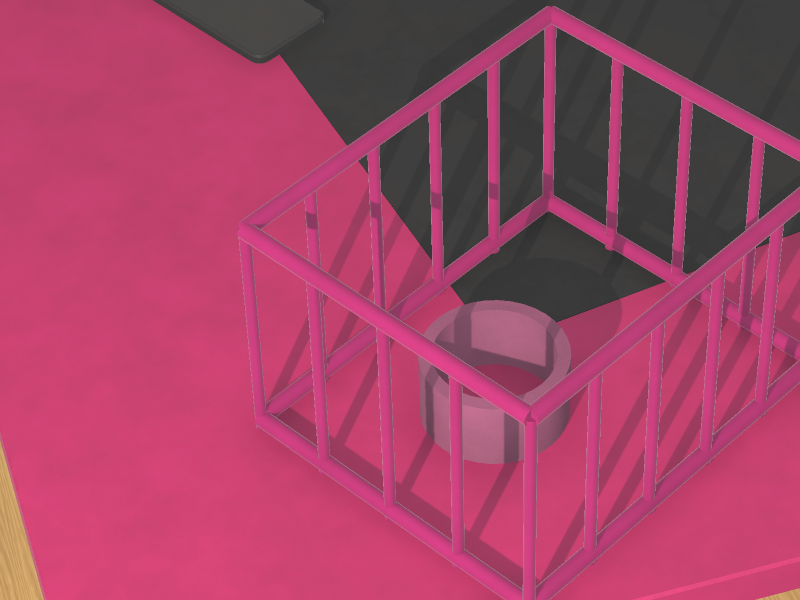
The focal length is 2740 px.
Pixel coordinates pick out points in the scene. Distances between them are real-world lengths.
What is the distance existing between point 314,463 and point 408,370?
10.3cm

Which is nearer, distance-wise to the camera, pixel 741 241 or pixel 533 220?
pixel 741 241

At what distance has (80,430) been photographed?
168.8cm

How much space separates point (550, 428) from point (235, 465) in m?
0.19

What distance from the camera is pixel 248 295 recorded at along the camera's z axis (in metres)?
1.60

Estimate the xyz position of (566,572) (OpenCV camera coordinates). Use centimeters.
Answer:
(9.6, 15.7, 158.0)

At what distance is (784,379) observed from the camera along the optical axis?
66.35 inches

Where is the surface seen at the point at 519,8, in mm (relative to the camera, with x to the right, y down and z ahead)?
(86, -210, 1975)

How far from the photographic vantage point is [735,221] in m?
1.81

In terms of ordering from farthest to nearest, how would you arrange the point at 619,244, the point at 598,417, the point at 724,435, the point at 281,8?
the point at 281,8
the point at 619,244
the point at 724,435
the point at 598,417

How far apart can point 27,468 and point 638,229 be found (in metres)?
0.43

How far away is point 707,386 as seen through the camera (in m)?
1.61

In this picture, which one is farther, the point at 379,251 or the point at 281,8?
the point at 281,8

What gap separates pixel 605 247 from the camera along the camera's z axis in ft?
5.88

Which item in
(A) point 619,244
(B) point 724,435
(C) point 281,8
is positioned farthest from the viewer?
(C) point 281,8

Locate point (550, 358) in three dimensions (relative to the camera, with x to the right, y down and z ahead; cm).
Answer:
(9.2, 3.6, 168.3)

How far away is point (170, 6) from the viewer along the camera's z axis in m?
1.98

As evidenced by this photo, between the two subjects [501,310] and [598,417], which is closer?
[598,417]

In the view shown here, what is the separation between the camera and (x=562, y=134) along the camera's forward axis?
187.4 centimetres

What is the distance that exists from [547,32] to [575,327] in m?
0.19

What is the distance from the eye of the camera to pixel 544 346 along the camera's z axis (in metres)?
1.68

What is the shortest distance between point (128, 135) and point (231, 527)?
1.210ft

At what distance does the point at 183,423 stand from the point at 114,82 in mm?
337
